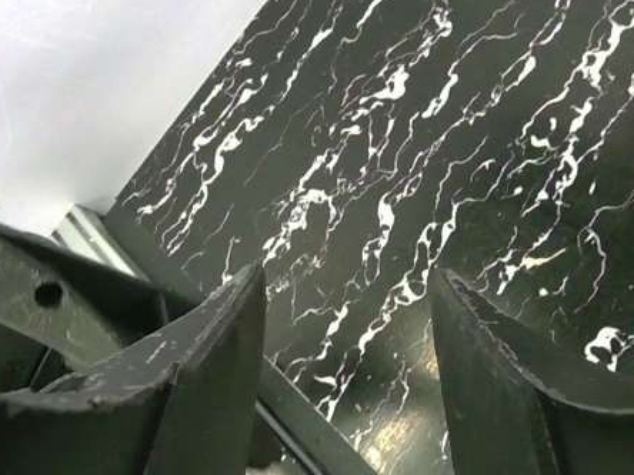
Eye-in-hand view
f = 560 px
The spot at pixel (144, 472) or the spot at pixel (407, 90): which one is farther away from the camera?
My answer is the spot at pixel (407, 90).
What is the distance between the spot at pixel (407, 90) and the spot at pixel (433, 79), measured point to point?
Roughly 2.8 cm in a straight line.
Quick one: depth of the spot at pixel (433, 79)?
Roughly 54.3 cm.
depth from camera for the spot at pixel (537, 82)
Close to 49.0 cm.
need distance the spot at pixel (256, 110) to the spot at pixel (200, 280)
I'd say 20.1 cm.
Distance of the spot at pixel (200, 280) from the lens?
It's 60.4 cm away.
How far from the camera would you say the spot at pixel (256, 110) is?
I'd estimate 64.1 cm.
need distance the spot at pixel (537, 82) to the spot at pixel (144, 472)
It comes to 50.7 cm.
